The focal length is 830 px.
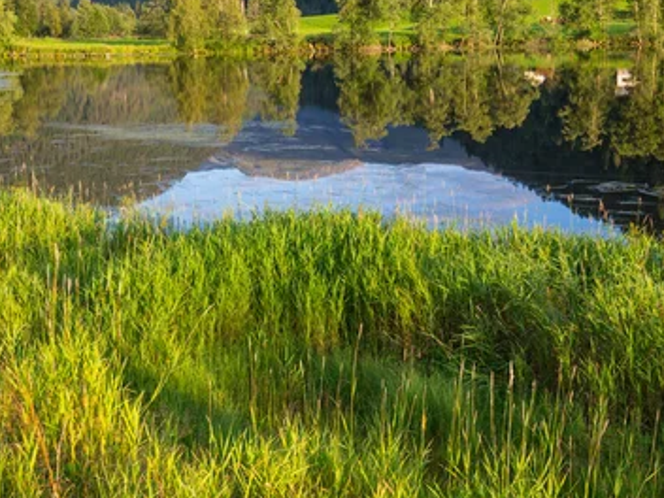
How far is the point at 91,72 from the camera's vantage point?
224 feet

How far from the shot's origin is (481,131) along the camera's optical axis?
30565 millimetres

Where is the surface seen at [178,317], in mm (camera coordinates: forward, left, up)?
(8526, 1532, -685)

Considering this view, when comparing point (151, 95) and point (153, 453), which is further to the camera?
point (151, 95)

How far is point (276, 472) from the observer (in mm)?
4587

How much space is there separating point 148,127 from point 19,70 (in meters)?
44.8

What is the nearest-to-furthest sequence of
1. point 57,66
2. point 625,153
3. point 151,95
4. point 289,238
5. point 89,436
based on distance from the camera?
point 89,436 < point 289,238 < point 625,153 < point 151,95 < point 57,66

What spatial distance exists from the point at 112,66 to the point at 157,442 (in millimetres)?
77107

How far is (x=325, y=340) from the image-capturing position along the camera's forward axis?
8747mm

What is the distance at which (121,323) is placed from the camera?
24.9 ft

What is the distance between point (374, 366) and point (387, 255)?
2357 mm

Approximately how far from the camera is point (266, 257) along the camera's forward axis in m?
9.56

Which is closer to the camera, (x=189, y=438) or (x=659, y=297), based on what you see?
(x=189, y=438)

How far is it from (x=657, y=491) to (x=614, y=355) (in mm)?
2119

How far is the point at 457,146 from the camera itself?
27544mm

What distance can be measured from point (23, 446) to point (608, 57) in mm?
74118

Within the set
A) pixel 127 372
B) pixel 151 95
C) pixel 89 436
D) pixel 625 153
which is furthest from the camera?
pixel 151 95

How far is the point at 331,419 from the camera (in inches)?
260

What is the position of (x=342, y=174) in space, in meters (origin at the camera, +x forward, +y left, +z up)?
(22.94, -0.30, 2.07)

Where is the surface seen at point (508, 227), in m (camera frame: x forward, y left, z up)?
(12.12, -2.62, 0.32)

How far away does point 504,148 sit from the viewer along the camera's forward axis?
87.4 feet

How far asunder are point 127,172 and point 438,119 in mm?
15363

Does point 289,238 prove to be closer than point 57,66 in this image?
Yes
